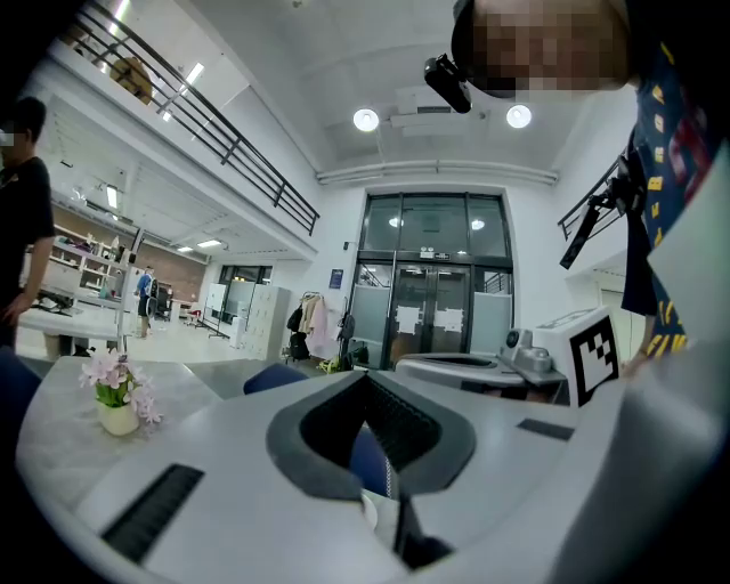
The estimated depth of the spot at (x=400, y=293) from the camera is 369.4 cm.
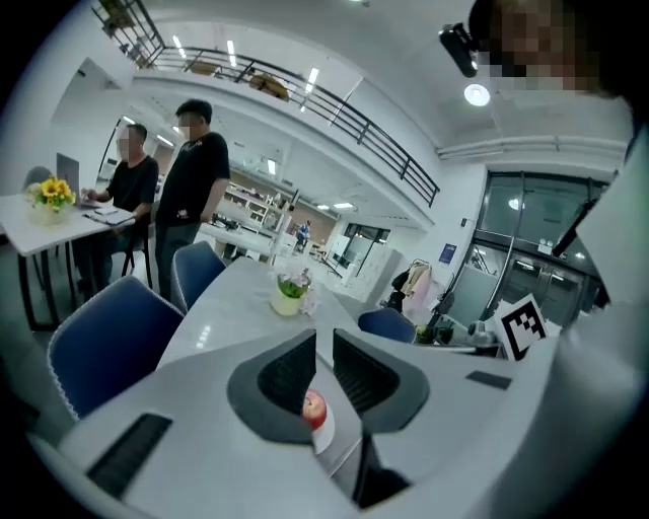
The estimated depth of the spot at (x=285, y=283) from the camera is 55.1 cm.
